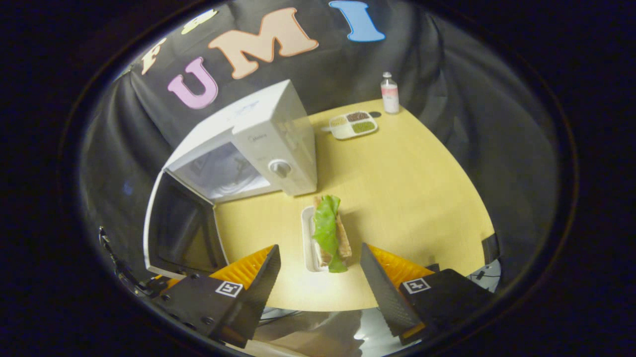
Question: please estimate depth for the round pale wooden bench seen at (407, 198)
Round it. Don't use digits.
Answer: thirty centimetres

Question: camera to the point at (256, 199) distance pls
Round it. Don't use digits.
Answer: forty-five centimetres

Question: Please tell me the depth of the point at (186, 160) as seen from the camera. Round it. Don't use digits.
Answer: twenty-eight centimetres

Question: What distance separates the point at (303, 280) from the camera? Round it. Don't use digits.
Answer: twenty-seven centimetres

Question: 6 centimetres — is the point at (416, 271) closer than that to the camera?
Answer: no

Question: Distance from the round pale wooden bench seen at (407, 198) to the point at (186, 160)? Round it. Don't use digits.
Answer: fifty-two centimetres

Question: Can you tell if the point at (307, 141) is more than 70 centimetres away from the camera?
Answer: no

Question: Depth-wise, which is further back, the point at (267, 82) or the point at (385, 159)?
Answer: the point at (267, 82)

